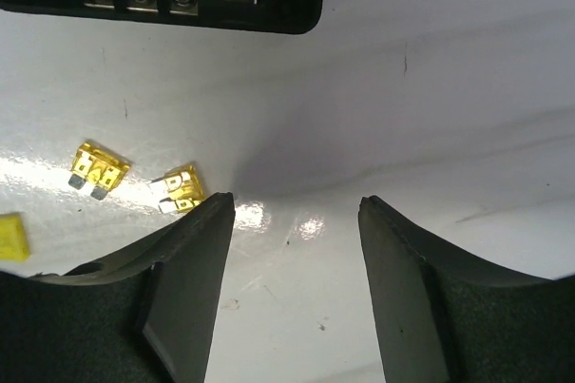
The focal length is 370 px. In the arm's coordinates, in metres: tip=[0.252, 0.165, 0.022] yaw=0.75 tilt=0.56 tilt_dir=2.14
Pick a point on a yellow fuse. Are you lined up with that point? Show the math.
Yellow fuse: pixel (96, 166)
Going straight down, the gripper lands at: (287, 191)
Offset right in the picture ≈ -0.074 m
Offset up in the picture ≈ 0.016 m
Picture right, in the arm's axes = (cos(yaw), sin(yaw)) = (cos(0.75), sin(0.75)) = (0.732, 0.682)
Picture up, in the arm's axes = (-sin(yaw), cos(yaw)) = (-0.682, 0.732)
Move = offset right × picture right + offset up × picture up = -0.074 × (0.732, 0.682) + 0.016 × (-0.682, 0.732) = (-0.065, -0.039) m
New position = tip + move = (0.252, 0.165) + (-0.065, -0.039) = (0.187, 0.126) m
Distance to move = √((-0.065)² + (-0.039)²) = 0.076 m
Lined up (within 0.02 m)? 0.076 ≥ 0.02, so no
